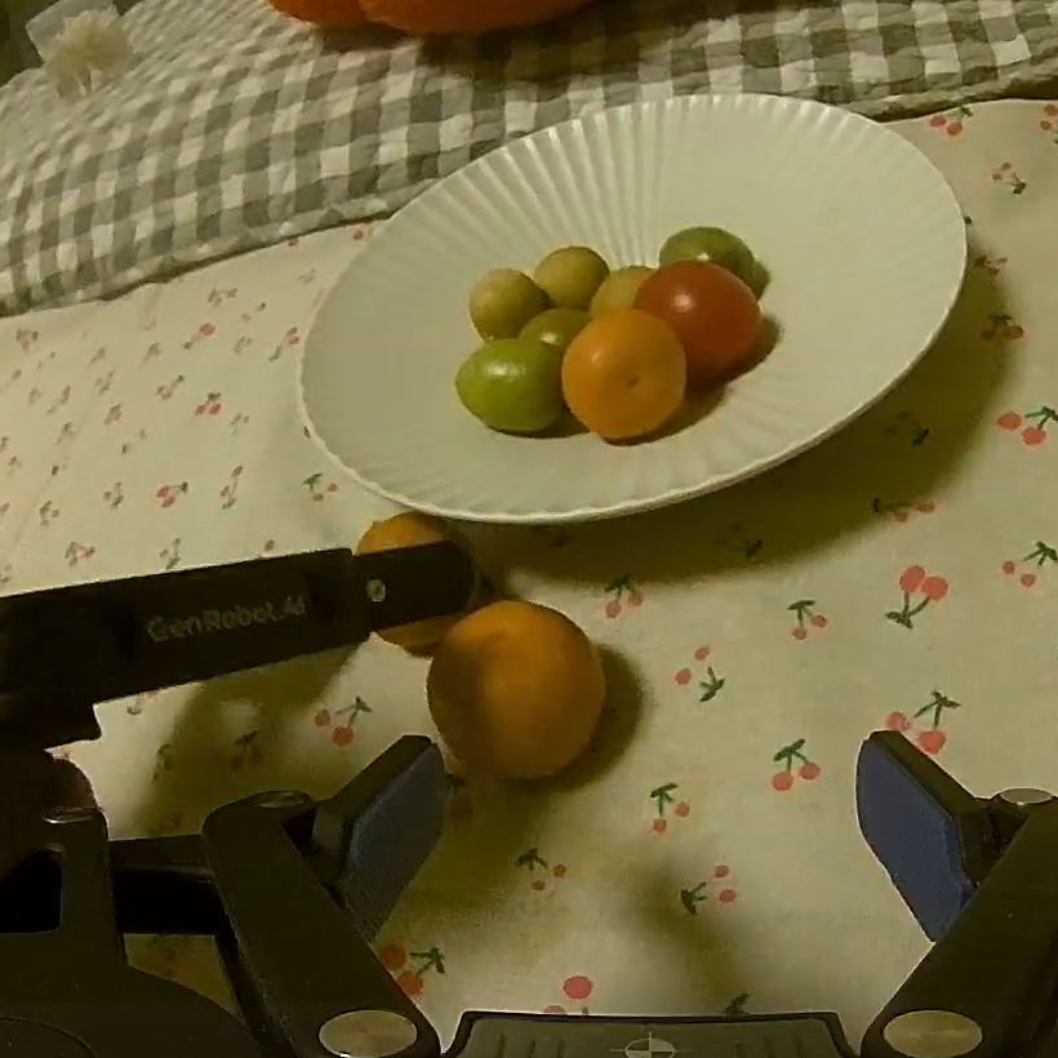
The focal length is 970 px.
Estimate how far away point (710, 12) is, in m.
0.395
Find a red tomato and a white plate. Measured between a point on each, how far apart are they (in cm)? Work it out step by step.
Red tomato: at (690, 296), depth ≈ 27.8 cm
White plate: at (856, 226), depth ≈ 29.7 cm
Offset across the image ≈ 6.2 cm
Depth offset = 29.7 - 27.8 = 1.9 cm
Distance = sqrt(offset across the image^2 + depth offset^2) = sqrt(6.2^2 + 1.9^2) = 6.5 cm
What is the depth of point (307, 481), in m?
0.317
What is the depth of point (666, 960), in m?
0.190
